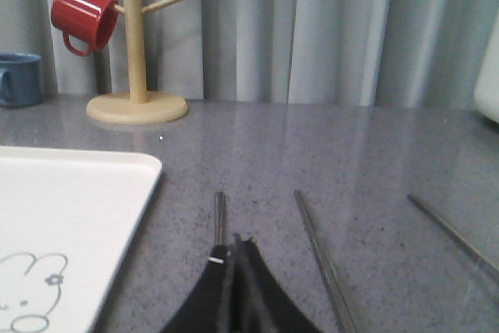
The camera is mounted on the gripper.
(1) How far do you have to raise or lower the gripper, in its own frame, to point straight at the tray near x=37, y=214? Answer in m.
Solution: 0.088 m down
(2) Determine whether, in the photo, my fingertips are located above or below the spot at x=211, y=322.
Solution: above
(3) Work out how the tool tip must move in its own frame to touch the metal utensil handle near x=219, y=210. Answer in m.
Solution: 0.012 m to the left, 0.093 m down, 0.222 m forward
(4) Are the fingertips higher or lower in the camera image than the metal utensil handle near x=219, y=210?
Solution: lower
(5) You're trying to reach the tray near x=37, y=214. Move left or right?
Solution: left
